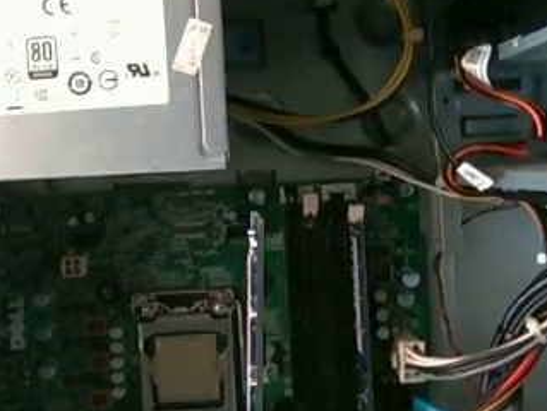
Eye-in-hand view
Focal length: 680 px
* **the green motherboard @ x=54, y=326 depth from viewpoint (m):** 0.329
* **the spot at x=19, y=125-to-spot at x=9, y=293 depth gap (m):** 0.141
* **estimated depth of the spot at x=127, y=161 (m):** 0.189
* **depth to the spot at x=129, y=65 (m):** 0.188
* **the spot at x=93, y=238 range from camera (m):** 0.328
* **the spot at x=522, y=122 range from camera (m):** 0.344
* **Distance (the green motherboard @ x=54, y=326, the spot at x=93, y=238) (m):** 0.047
* **the spot at x=155, y=300 depth (m):** 0.328
